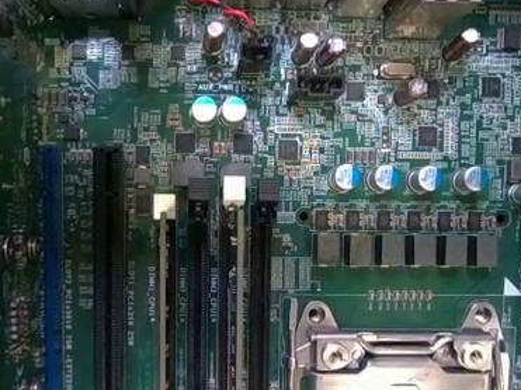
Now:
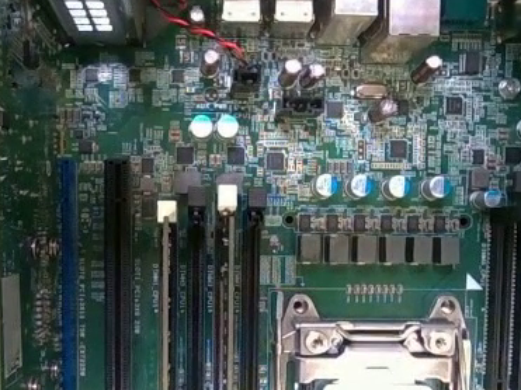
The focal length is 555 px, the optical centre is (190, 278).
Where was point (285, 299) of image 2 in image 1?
[299, 307]
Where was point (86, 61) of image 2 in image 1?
[73, 35]
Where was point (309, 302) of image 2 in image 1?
[326, 310]
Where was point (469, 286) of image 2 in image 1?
[507, 292]
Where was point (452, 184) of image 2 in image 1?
[490, 176]
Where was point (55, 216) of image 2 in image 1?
[35, 212]
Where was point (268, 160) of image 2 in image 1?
[280, 149]
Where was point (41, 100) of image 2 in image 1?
[17, 76]
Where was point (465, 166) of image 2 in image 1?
[503, 155]
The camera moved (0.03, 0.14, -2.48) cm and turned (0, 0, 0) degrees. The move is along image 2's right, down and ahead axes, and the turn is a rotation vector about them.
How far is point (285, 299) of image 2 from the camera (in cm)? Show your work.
Match in image 1: (299, 307)
Lens distortion: small
Without the rotation = (299, 307) rotated by (0, 0, 0) degrees = (299, 307)
Parallax in x = 299 − 285 = 14 px
Pixels from centre = 299 − 190 = 109 px
Depth = (focal length × move right − pixels from centre × move ahead) ÷ parallax = (555 × 0.03 − 109 × (-2.48)) ÷ 14 = (16.65 − (-270.32)) ÷ 14 = 286.97 ÷ 14 = 20.5 cm
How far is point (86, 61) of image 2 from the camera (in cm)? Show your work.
Match in image 1: (73, 35)
Lens distortion: small
Without the rotation = (73, 35) rotated by (0, 0, 0) degrees = (73, 35)
Parallax in y = 35 − 61 = -26 px
Pixels from centre = 35 − 278 = -243 px
Depth = (focal length × move down − pixels from centre × move ahead) ÷ parallax = (555 × 0.14 − (-243) × (-2.48)) ÷ (-26) = (77.7 − 602.64) ÷ (-26) = -524.94 ÷ (-26) = 20.2 cm
